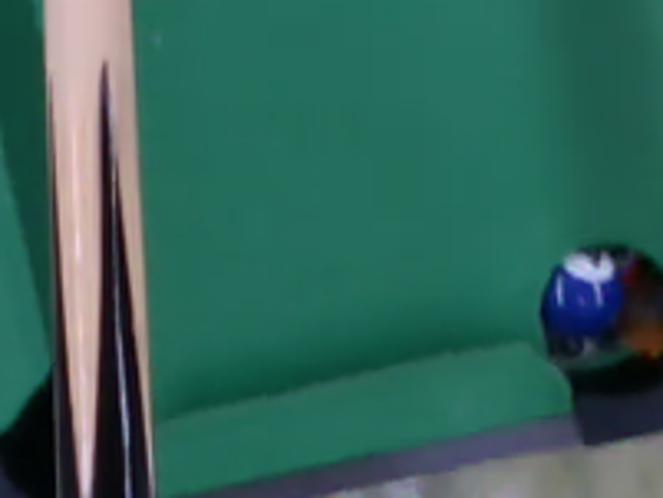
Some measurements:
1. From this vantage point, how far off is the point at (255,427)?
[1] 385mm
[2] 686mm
[1] 385mm
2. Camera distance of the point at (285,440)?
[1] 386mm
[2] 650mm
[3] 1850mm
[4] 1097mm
[1] 386mm
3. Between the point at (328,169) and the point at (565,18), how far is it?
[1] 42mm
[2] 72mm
[2] 72mm
